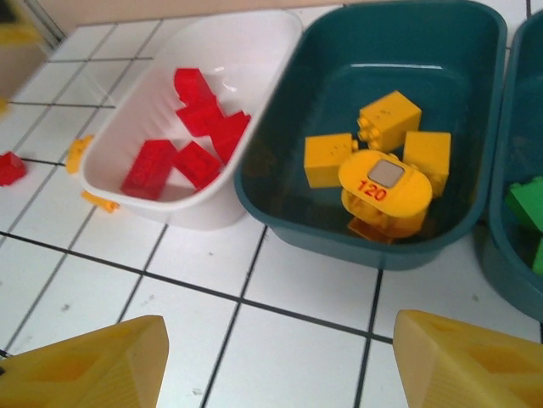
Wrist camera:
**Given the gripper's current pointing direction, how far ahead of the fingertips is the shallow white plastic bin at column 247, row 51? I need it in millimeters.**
Roughly 362 millimeters.

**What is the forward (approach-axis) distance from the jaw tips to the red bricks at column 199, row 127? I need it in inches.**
Roughly 11 inches.

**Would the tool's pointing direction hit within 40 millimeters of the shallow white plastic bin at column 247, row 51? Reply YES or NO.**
NO.

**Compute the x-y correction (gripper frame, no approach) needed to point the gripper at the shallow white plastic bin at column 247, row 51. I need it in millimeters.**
Left 31 millimeters and up 61 millimeters.

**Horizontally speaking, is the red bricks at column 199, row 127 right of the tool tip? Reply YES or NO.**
NO.

